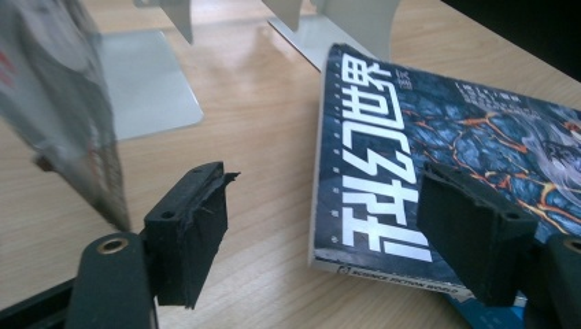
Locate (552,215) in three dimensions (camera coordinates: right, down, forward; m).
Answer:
(0.143, 0.028, 0.161)

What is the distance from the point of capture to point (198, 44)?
29.4 centimetres

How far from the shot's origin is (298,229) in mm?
188

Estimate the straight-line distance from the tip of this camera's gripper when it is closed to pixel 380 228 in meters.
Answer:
0.04

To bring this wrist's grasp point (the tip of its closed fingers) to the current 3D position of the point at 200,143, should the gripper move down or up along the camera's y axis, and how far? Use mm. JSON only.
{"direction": "up", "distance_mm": 23}

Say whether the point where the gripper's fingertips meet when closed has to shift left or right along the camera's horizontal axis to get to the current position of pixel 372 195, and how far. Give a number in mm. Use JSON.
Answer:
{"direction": "right", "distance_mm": 31}

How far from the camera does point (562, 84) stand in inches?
16.04

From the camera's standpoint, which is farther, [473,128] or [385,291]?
[473,128]

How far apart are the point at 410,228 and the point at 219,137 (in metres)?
0.15

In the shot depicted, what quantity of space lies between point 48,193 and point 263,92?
171mm

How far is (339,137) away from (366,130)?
0.068ft

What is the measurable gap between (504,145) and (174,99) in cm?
24.2

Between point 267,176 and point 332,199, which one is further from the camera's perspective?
point 267,176

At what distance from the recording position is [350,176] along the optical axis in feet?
0.50

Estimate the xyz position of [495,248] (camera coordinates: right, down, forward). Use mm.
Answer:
(47, 20, 68)

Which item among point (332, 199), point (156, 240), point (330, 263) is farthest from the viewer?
point (332, 199)

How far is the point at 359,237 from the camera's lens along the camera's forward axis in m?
0.13

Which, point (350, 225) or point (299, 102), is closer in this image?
point (350, 225)

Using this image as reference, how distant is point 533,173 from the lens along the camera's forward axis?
18.3 centimetres

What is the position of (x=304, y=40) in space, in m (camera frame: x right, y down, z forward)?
(0.016, -0.141, 0.337)

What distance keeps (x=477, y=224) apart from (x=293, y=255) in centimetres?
11.9

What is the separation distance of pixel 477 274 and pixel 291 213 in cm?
13.0

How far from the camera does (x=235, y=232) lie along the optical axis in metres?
0.18

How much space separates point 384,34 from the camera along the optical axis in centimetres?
32.6

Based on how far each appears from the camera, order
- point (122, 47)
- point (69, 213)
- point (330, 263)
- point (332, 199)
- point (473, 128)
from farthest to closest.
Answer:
point (122, 47), point (473, 128), point (69, 213), point (332, 199), point (330, 263)

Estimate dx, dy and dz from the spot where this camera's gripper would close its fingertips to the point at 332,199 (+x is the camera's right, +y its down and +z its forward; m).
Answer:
(0.010, 0.009, 0.028)

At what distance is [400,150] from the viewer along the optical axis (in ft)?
0.57
